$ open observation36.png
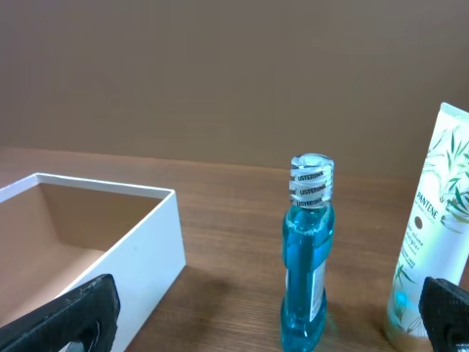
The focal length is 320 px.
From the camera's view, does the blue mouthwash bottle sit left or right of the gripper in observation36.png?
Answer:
Right
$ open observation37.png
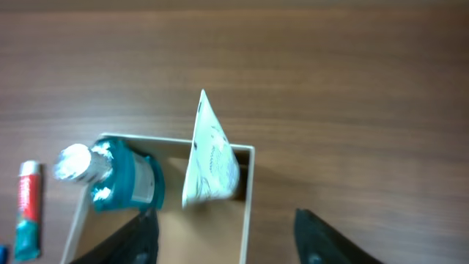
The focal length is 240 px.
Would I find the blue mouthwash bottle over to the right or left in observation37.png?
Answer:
Left
